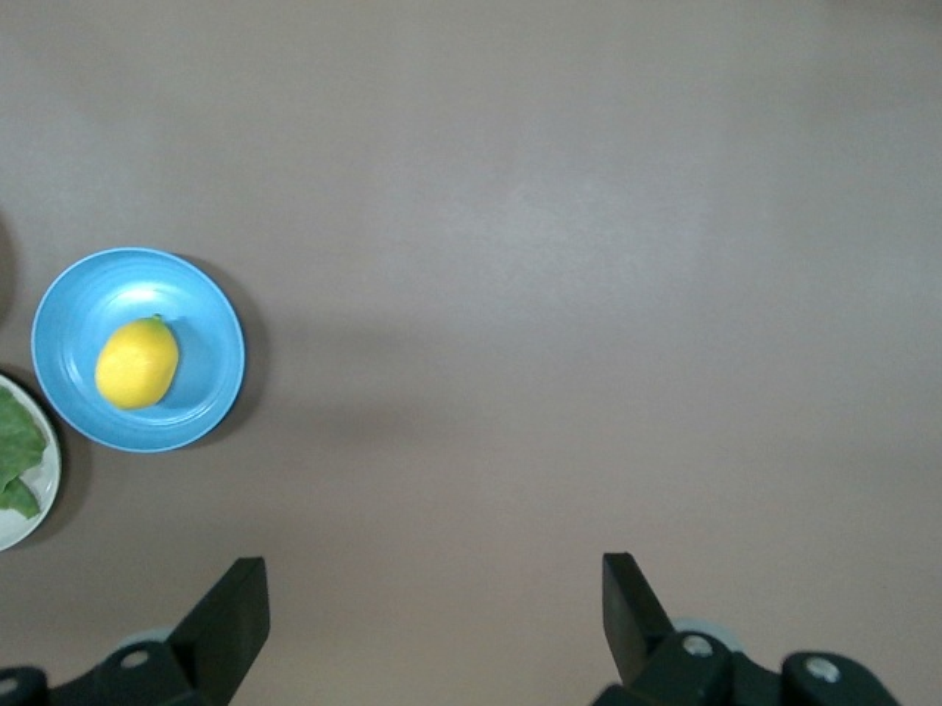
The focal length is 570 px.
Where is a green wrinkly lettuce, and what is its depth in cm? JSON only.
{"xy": [21, 437], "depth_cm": 56.0}
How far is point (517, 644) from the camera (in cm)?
62.3
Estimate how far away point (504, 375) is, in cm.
58.7
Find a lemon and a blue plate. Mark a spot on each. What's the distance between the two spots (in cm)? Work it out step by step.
Lemon: pixel (139, 359), depth ≈ 50.7 cm
Blue plate: pixel (119, 286), depth ≈ 55.2 cm
Offset across the image ≈ 8.5 cm
Depth offset = 55.2 − 50.7 = 4.5 cm
Total distance = √(offset across the image² + depth offset²) = √(8.5² + 4.5²) = 9.6 cm
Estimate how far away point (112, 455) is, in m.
0.583
